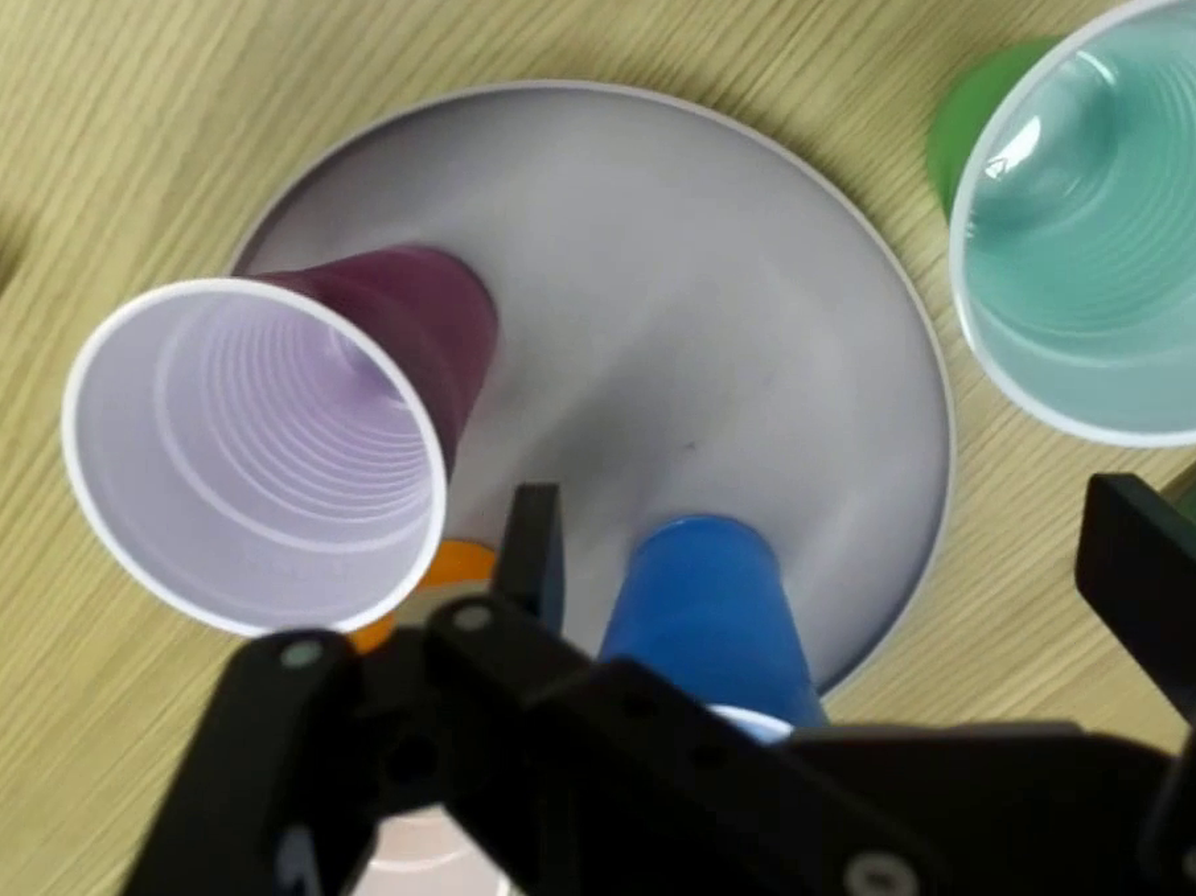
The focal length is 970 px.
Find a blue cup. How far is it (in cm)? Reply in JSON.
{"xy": [699, 620], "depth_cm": 27.8}
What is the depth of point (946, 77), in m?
0.299
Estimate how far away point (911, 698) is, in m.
0.387
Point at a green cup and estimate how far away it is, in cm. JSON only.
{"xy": [1192, 157], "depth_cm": 25.4}
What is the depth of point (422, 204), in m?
0.321
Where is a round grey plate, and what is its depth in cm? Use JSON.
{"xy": [716, 382], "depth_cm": 33.8}
